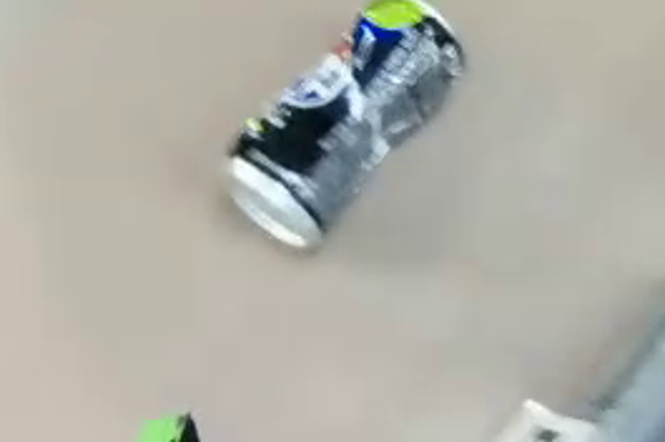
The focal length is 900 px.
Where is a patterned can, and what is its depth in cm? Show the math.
Location: (302, 156)
Edge pixels: (250, 218), (435, 16)
Size in the image = sqrt((435 - 250)^2 + (218 - 16)^2) = 274 px
Actual size: about 11.6 cm
Depth = focal length * actual size / size in the image = 900 * 11.6 / 274 = 38.1 cm
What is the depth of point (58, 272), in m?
0.39
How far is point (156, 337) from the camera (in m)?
0.38
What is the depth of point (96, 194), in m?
0.40
